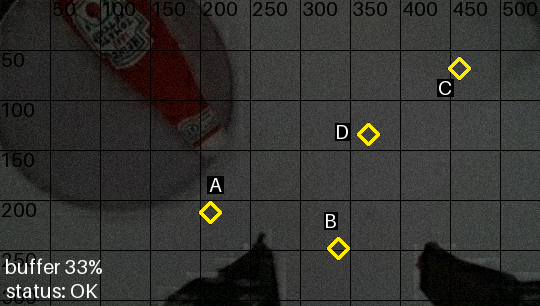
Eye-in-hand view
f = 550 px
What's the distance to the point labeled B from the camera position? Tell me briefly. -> Its depth is about 53.6 centimeters.
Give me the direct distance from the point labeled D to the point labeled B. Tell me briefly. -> Close to 11.5 centimeters.
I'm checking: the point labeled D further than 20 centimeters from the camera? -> Yes
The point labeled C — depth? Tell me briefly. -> 55.5 centimeters.
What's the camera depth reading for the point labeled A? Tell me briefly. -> Close to 52.9 centimeters.
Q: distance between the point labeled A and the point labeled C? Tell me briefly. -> Best guess: 28.3 centimeters.
